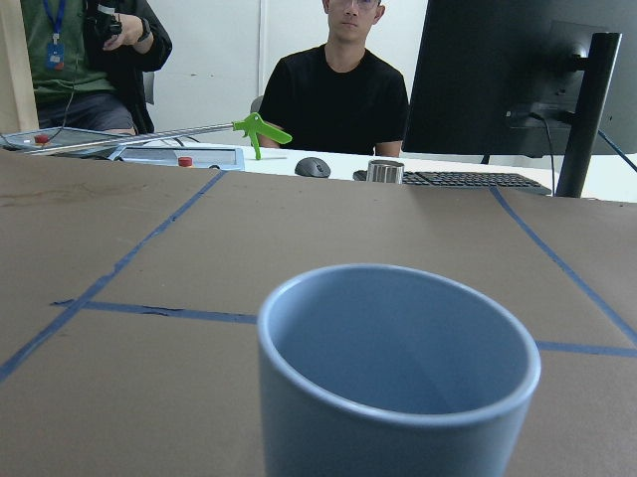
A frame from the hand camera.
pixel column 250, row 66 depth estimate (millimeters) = 2450
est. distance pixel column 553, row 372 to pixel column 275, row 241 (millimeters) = 267
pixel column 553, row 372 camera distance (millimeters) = 289
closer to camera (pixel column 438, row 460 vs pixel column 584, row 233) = pixel column 438, row 460
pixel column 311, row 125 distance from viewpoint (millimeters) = 1530
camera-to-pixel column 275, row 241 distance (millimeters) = 456
